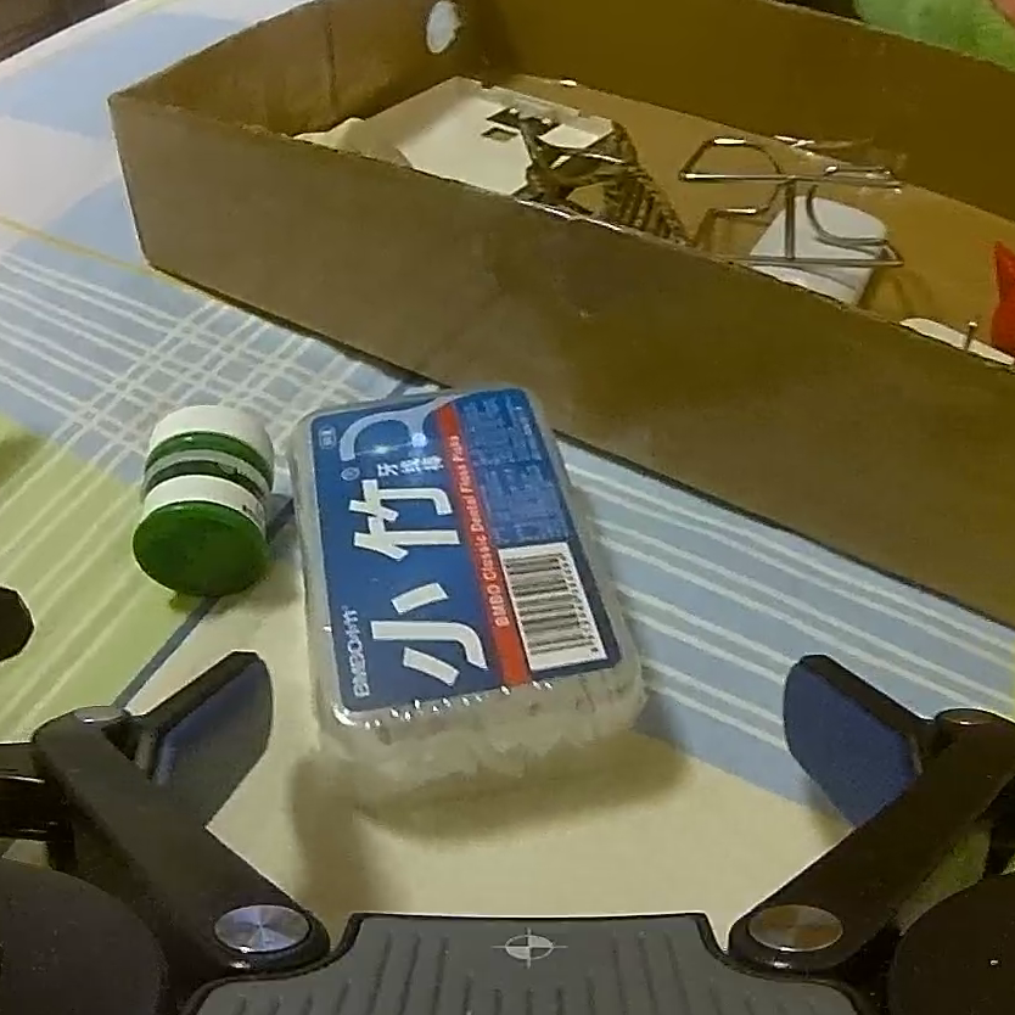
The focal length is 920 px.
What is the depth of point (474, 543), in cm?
16.9
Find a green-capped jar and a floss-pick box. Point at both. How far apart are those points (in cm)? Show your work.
Green-capped jar: at (208, 502), depth ≈ 18.3 cm
Floss-pick box: at (476, 568), depth ≈ 16.5 cm
Gap in the image plane ≈ 5.8 cm
Depth gap = 18.3 - 16.5 = 1.8 cm
Straight-line distance = sqrt(gap in the image plane^2 + depth gap^2) = sqrt(5.8^2 + 1.8^2) = 6.1 cm
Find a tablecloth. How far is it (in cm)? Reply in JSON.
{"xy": [68, 335], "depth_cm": 26.4}
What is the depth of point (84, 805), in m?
0.07
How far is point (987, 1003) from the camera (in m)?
0.04
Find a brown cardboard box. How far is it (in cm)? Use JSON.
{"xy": [774, 383], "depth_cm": 18.6}
